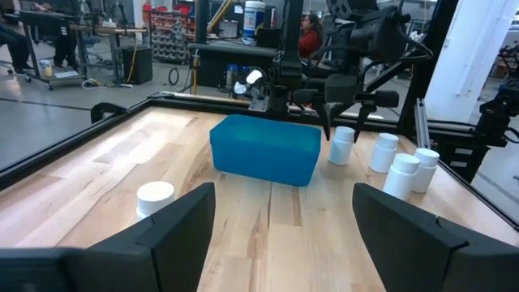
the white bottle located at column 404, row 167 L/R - right
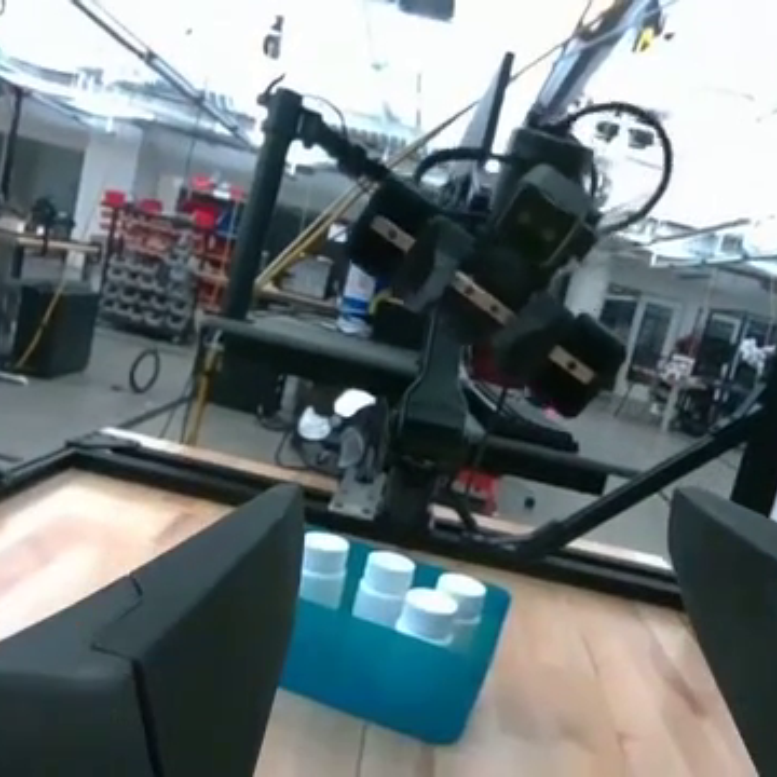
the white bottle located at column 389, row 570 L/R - left
